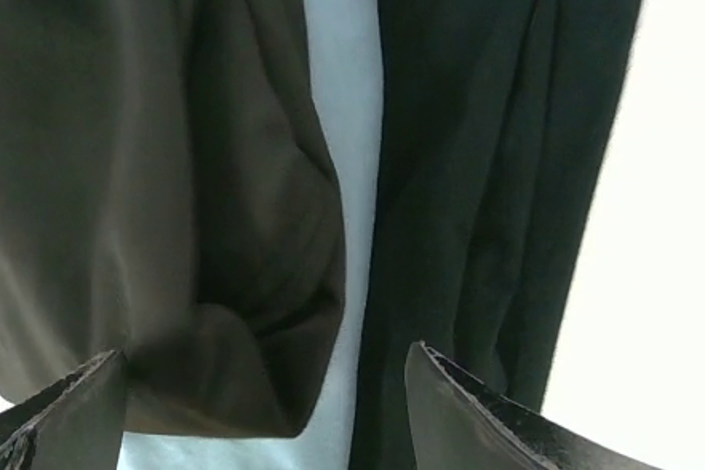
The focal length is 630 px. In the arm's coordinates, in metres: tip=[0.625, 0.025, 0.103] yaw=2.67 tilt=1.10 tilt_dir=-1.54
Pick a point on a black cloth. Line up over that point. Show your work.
Black cloth: at (74, 77)
Spot straight below the gripper: (265, 361)
Offset right in the image ≈ -0.061 m
Offset up in the image ≈ 0.079 m
Image right, in the arm's axes = (cos(yaw), sin(yaw)) = (cos(2.67), sin(2.67)) = (-0.891, 0.454)
Image up, in the arm's axes = (-sin(yaw), cos(yaw)) = (-0.454, -0.891)
Move = offset right · image right + offset up · image up = -0.061 · (-0.891, 0.454) + 0.079 · (-0.454, -0.891) = (0.018, -0.098) m
Goal = tip + move = (0.625, 0.025) + (0.018, -0.098) = (0.643, -0.073) m
Length of the move = √(0.018² + (-0.098)²) = 0.100 m
Lined up before moving (within 0.02 m)? 0.100 ≥ 0.02, so no
